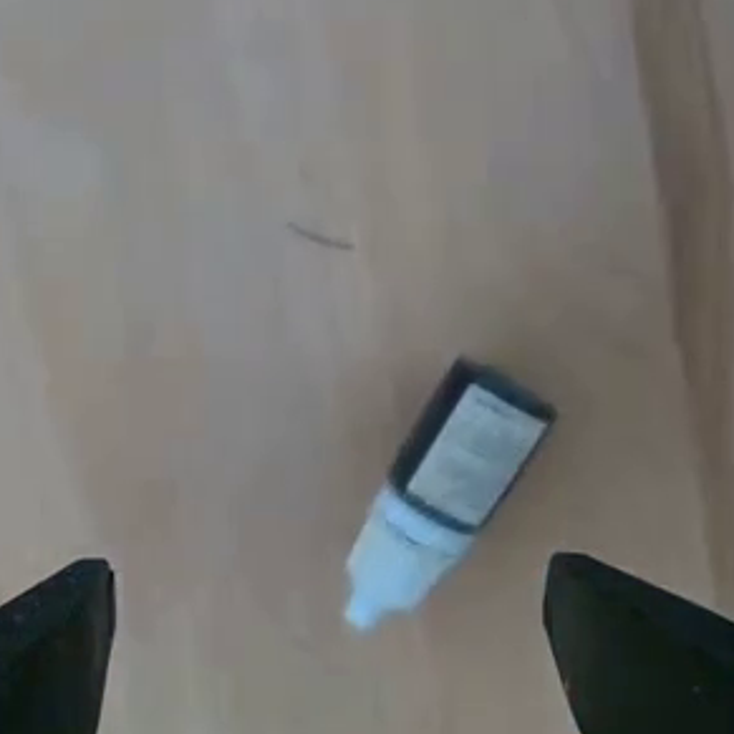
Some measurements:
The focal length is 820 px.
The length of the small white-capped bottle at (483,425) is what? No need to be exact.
I'd say 5 cm.

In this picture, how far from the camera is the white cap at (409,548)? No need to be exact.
The depth is 13 cm.

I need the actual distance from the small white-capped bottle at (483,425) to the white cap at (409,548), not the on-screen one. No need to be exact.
Estimated: 2 cm.

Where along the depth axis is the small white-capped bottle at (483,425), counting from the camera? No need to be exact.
Estimated at 13 cm.

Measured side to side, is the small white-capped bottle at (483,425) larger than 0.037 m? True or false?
False.

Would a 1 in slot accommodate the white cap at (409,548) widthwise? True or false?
True.

